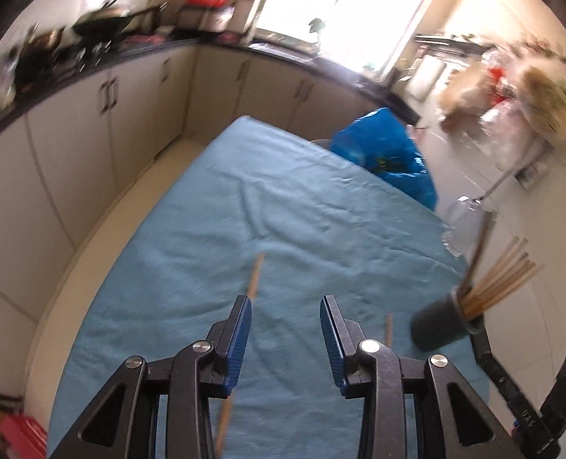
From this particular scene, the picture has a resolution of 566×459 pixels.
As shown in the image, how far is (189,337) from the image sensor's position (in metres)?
0.199

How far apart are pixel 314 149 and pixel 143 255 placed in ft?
1.419

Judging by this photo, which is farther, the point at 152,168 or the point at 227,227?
the point at 152,168

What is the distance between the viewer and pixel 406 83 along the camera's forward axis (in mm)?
1352

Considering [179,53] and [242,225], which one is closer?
[242,225]

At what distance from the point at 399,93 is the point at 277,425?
2035mm

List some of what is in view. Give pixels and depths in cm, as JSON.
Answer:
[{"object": "chopstick", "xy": [255, 280], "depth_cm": 26.6}]

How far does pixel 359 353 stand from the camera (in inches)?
2.82

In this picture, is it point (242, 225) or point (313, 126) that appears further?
point (313, 126)

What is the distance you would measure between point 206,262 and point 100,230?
3.464ft

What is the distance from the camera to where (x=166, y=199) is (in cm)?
29.1

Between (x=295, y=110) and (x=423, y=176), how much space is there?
99.1cm

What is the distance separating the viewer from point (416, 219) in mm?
513

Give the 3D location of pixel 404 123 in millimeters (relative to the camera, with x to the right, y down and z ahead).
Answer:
(763, -683, 1224)

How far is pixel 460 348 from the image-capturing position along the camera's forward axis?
1.006 ft

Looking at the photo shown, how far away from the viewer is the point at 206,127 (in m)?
1.502

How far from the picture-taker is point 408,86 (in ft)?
4.285

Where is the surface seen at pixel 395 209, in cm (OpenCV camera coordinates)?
(25.9, -4.8, 49.6)
